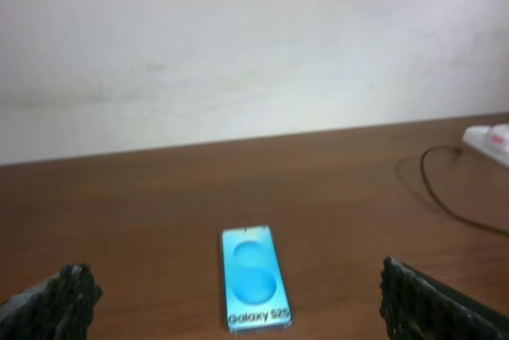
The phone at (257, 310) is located 25.6 centimetres from the end effector's fingertips.
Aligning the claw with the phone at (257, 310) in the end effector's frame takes 1.8 centimetres to the right and 20.3 centimetres down.
